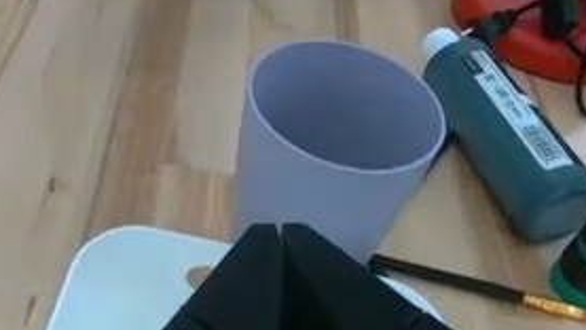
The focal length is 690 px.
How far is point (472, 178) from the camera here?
17.54 inches

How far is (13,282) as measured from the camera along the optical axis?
32.2 cm

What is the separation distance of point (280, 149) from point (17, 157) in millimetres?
199

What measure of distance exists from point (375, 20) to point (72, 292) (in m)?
0.385

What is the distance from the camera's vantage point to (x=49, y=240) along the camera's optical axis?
34.4 centimetres

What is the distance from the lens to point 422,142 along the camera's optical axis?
274mm

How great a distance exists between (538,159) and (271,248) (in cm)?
33.4

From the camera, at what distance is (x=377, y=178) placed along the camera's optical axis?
0.802 feet

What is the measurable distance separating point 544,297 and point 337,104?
172 millimetres

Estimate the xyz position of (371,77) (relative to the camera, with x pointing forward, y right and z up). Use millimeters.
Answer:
(293, 32, 37)

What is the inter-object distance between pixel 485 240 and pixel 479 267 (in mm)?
23

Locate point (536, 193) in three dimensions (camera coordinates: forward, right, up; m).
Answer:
(0.394, 0.133, -0.015)

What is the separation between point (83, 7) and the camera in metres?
0.485

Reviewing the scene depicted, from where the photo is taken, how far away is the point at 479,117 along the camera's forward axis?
43.3cm

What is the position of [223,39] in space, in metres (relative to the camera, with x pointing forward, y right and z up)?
(0.493, -0.052, 0.092)

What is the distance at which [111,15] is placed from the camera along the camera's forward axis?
1.596 ft

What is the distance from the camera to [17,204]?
35.4cm
